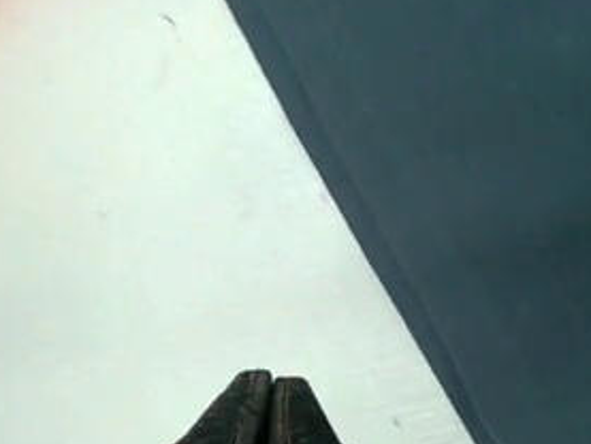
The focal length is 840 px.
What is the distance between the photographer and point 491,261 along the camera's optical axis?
0.251 m

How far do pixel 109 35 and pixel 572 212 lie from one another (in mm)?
162

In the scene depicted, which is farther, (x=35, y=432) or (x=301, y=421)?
(x=35, y=432)

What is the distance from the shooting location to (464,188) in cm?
25.1

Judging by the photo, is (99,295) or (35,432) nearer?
(99,295)

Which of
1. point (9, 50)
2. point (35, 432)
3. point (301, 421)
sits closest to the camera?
point (301, 421)

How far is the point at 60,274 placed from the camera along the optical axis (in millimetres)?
315

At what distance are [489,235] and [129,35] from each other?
5.38 inches

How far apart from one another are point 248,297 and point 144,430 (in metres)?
0.073

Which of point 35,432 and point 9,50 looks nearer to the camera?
point 9,50

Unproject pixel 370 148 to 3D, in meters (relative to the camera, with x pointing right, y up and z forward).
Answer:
(0.023, 0.022, 0.260)

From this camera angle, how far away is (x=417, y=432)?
0.275m

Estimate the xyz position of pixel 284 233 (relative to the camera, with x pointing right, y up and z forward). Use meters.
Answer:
(-0.003, -0.004, 0.279)

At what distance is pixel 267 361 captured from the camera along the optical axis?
29.0cm

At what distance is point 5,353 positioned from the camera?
33.3 cm

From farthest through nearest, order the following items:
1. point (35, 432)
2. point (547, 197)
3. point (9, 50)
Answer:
point (35, 432), point (9, 50), point (547, 197)

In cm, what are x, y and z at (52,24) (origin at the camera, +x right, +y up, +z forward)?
(-8.4, 6.8, 29.6)

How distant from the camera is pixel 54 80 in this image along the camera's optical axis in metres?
0.300

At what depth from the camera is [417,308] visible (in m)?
0.265

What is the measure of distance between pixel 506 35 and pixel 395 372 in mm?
111

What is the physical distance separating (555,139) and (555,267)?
0.122 feet

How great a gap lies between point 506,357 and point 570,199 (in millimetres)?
53

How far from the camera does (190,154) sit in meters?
0.286
